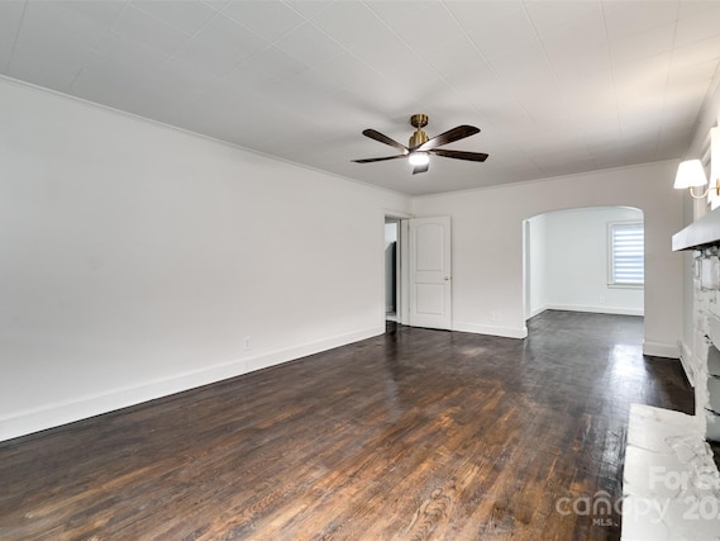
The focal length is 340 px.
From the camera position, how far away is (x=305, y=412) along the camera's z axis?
2888mm

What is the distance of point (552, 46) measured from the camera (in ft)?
6.67

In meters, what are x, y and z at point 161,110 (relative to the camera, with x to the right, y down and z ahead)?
(-1.68, -1.35, 3.00)

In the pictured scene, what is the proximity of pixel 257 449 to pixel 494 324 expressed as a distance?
175 inches

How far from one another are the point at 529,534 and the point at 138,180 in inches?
148

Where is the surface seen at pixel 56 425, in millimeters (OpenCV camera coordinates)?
(-2294, 1170, 2711)

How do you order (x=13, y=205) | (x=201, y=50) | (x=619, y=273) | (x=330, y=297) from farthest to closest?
(x=619, y=273)
(x=330, y=297)
(x=13, y=205)
(x=201, y=50)

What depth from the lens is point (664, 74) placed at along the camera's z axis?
7.61 feet

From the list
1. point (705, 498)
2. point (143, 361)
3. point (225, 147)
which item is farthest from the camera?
point (225, 147)

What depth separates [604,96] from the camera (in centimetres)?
264

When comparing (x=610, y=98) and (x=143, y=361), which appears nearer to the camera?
(x=610, y=98)

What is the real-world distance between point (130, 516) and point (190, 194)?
2.70 meters

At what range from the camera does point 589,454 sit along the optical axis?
2.12 metres

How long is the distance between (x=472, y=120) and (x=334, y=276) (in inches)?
111

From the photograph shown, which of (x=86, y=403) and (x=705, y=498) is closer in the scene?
(x=705, y=498)

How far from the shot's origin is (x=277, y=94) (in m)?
2.67

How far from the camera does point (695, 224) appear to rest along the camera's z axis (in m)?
1.54

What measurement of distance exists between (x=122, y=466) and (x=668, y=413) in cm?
356

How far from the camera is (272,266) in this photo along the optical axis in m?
4.23

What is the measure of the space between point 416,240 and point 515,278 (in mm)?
1891

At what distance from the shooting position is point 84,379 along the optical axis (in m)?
2.85

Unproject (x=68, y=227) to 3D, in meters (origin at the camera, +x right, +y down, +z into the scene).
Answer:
(-2.27, -0.34, 2.79)

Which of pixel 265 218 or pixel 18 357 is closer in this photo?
pixel 18 357
